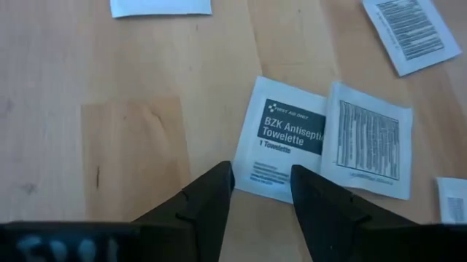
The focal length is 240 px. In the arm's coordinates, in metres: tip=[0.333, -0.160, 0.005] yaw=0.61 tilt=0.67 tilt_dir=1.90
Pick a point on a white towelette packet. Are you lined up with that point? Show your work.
White towelette packet: pixel (287, 142)
Where the gripper would land if it went straight down: (257, 174)
Gap right in the picture ≈ 0.014 m
Gap up in the picture ≈ 0.015 m
Picture right, in the arm's axes = (cos(yaw), sin(yaw)) = (cos(0.61), sin(0.61)) = (0.820, 0.573)
Picture up, in the arm's axes = (-sin(yaw), cos(yaw)) = (-0.573, 0.820)
Move = gap right * picture right + gap up * picture up = 0.014 * (0.820, 0.573) + 0.015 * (-0.573, 0.820) = (0.003, 0.020) m
Target = tip + move = (0.333, -0.160) + (0.003, 0.020) = (0.336, -0.140) m
Distance to move = sqrt(0.003^2 + 0.020^2) = 0.02022 m
Lined up (within 0.02 m)? 0.02022 >= 0.02, so no
